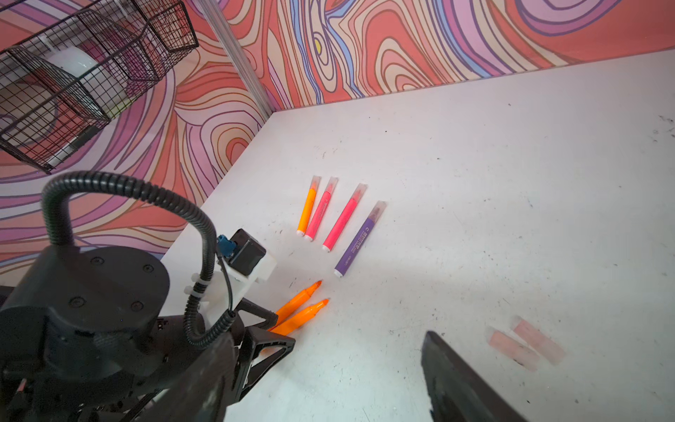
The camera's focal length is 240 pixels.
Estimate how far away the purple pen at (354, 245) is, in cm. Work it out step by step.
Actual size ≈ 14.2 cm
Edges: (336, 275), (383, 201)
Apparent size = √((383 − 336)² + (275 − 201)²) = 88 px
Depth = focal length × actual size / apparent size = 240 × 14.2 / 88 = 38.7 cm
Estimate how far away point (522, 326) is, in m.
0.24
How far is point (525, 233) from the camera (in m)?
0.29
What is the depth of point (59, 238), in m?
0.14
